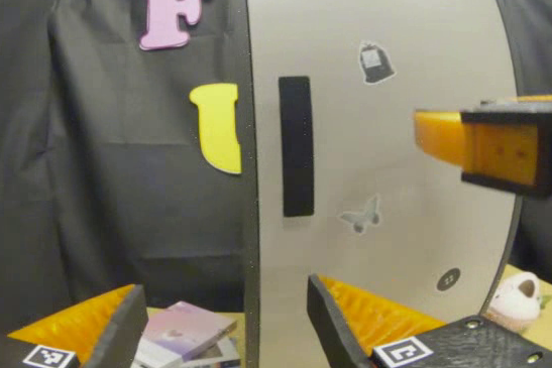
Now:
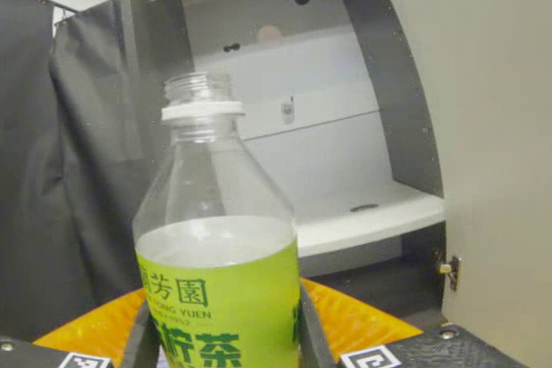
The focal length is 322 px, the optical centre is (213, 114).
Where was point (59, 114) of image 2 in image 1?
[50, 79]
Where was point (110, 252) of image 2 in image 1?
[91, 243]
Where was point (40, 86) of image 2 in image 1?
[36, 45]
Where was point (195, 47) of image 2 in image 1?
hidden
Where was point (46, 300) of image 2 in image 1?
[15, 289]
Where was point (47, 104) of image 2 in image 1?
[40, 66]
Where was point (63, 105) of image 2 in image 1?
[57, 70]
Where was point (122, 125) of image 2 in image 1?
[123, 103]
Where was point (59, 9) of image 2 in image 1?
out of view
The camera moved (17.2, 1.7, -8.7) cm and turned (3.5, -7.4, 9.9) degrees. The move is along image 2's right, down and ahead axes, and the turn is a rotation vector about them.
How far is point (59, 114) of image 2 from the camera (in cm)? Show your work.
Match in image 1: (50, 79)
Lens distortion: too large to triangulate
Depth ~ 120.8 cm
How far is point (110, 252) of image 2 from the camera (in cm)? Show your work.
Match in image 1: (91, 243)
Lens distortion: too large to triangulate
Depth ~ 101.5 cm
